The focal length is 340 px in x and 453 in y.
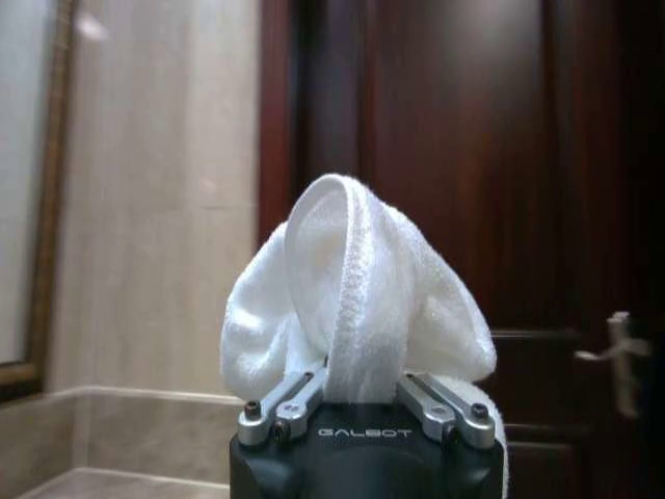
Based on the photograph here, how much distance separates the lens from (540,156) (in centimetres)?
68.5

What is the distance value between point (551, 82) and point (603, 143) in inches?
5.27

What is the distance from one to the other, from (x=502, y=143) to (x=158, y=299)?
0.772m

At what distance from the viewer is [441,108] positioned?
0.740 metres

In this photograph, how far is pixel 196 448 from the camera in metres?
0.665

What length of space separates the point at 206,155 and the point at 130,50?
320 millimetres

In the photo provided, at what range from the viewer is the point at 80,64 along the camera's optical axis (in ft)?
2.457

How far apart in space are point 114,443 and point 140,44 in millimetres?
697

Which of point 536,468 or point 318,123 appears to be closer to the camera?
point 536,468

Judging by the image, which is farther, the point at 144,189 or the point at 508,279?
the point at 144,189

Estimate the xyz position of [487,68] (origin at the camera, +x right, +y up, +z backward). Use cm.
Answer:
(32.6, 29.6, -72.5)

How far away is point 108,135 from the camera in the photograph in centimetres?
81.3

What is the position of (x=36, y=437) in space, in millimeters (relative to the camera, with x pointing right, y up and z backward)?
(-526, -244, -600)

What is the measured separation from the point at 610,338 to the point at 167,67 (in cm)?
103.4

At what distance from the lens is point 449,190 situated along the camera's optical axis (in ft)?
2.362

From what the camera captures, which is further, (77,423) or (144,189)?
(144,189)

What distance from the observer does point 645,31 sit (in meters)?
0.650

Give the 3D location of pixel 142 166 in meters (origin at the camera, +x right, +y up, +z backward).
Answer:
(-0.449, 0.150, -0.791)

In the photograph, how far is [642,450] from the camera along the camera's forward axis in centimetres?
60.5

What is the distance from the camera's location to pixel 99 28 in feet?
2.614

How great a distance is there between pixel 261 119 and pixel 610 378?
767 mm
